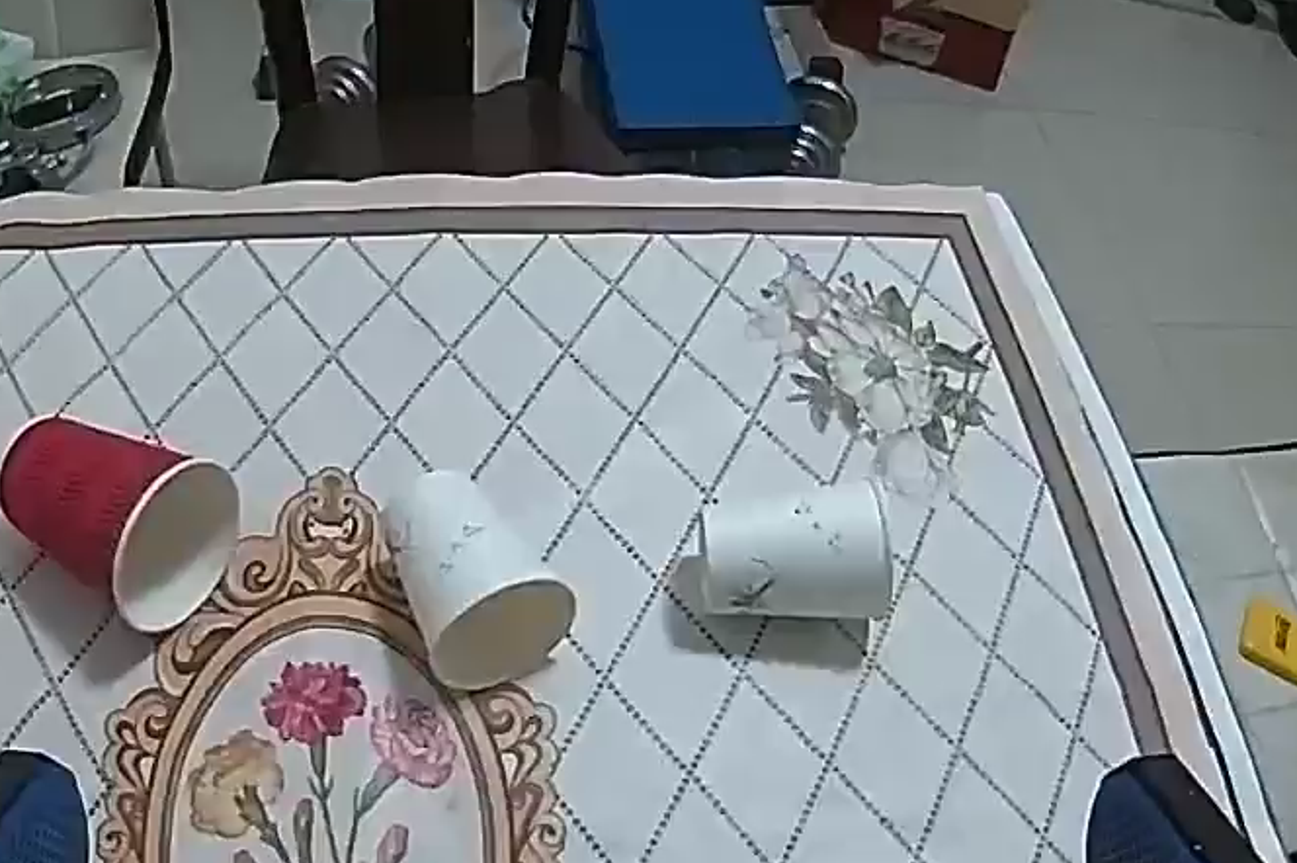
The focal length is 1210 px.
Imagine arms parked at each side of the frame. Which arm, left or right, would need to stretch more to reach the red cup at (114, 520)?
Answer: right
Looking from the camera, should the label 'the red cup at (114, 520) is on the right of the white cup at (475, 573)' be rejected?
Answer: yes
